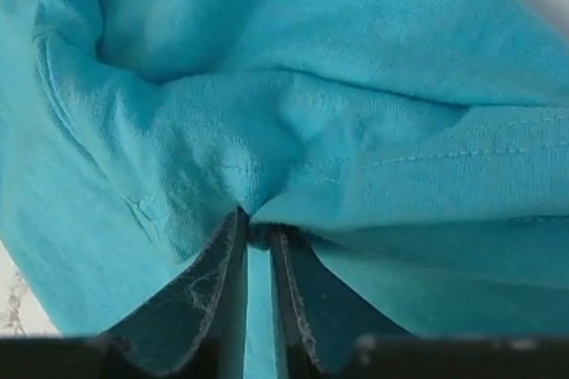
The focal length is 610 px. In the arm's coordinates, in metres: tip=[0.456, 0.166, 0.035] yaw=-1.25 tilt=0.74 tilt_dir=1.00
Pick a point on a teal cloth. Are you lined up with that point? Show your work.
Teal cloth: pixel (169, 11)
Where the gripper would land if lowered vertically: (257, 229)
Error right in the image ≈ -0.033 m
Error up in the image ≈ 0.050 m
Image right, in the arm's axes = (cos(yaw), sin(yaw)) = (cos(-1.25), sin(-1.25)) = (0.315, -0.949)
Image up, in the arm's axes = (-sin(yaw), cos(yaw)) = (0.949, 0.315)
Move = error right × image right + error up × image up = -0.033 × (0.315, -0.949) + 0.050 × (0.949, 0.315) = (0.037, 0.047) m
New position = tip + move = (0.456, 0.166) + (0.037, 0.047) = (0.493, 0.213) m
Distance to move = √(0.037² + 0.047²) = 0.060 m
Lined up (within 0.02 m)? 0.060 ≥ 0.02, so no
